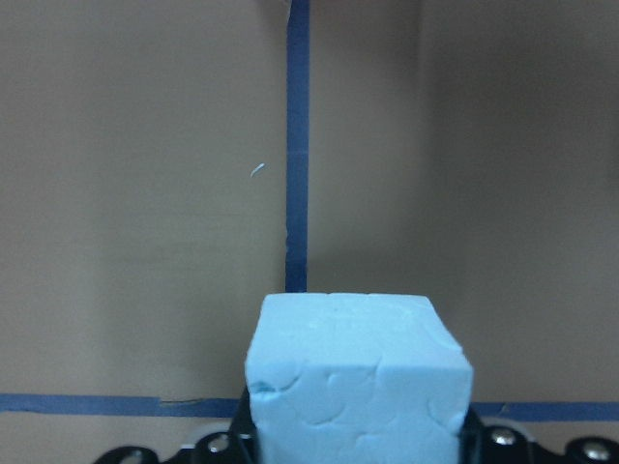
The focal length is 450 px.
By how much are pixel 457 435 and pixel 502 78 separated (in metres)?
0.152

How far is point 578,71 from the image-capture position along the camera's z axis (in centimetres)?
19.7

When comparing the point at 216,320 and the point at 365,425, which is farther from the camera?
the point at 216,320

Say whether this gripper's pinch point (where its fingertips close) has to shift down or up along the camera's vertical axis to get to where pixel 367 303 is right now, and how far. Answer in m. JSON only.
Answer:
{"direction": "up", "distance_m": 0.033}

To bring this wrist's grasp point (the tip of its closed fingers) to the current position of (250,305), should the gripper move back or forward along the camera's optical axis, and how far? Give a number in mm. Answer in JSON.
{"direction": "forward", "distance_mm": 50}

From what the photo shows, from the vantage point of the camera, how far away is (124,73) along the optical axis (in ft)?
0.646

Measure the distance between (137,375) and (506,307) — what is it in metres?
0.177

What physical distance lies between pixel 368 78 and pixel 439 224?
0.073m

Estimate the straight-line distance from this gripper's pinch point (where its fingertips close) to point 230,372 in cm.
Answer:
7.5

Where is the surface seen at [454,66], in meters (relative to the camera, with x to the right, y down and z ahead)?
(0.062, -0.074, 0.197)

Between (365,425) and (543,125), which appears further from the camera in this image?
(543,125)

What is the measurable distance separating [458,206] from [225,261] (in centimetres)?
11.0

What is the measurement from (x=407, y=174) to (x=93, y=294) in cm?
15.6

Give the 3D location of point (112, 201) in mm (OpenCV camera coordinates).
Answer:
(-91, -15, 204)

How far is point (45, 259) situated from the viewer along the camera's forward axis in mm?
207

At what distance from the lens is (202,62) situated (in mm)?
196

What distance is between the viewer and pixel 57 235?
20.6 cm

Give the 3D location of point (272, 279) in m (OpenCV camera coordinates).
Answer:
(-0.018, 0.021, 0.209)

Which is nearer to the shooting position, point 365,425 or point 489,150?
point 365,425

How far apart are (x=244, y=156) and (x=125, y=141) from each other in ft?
0.175

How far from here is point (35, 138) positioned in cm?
20.0

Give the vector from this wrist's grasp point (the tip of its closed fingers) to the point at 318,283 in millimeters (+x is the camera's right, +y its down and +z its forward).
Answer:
(-9, -34, 48)

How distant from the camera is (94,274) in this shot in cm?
20.8

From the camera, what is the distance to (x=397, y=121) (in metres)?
0.200

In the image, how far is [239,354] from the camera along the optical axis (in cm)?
21.3
